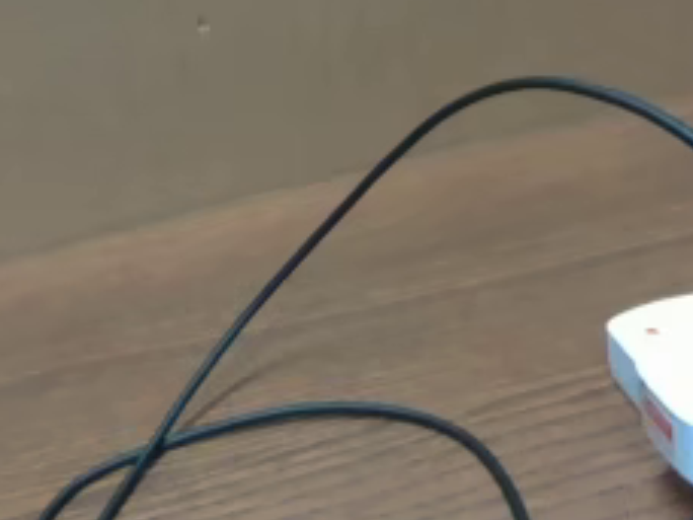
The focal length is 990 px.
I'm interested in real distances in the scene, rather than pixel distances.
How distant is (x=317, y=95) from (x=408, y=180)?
0.077m

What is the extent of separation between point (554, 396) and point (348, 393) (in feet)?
0.278

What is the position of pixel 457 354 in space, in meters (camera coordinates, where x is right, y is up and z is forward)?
(0.046, -0.041, 0.447)

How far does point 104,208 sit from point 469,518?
0.353 metres

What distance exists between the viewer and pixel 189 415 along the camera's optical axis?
1.446 ft

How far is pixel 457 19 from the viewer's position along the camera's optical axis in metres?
0.612

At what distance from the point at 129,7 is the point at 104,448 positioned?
0.907ft

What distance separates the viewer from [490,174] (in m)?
0.593

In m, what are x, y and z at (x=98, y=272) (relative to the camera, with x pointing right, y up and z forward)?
(-0.150, -0.007, 0.579)

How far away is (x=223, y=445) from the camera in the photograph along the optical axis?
1.364ft

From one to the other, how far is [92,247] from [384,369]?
0.820 feet

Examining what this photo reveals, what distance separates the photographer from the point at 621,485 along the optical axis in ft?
1.190

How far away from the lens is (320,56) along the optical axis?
606mm

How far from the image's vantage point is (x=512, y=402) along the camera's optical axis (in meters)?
0.411

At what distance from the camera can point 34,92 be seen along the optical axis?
0.583 m

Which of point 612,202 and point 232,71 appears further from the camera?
point 232,71

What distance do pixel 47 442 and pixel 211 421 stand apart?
0.078m

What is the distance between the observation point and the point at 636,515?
35.0cm

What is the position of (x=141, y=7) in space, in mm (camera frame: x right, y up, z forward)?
(-123, 150, 574)

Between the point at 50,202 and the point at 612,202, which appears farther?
the point at 50,202
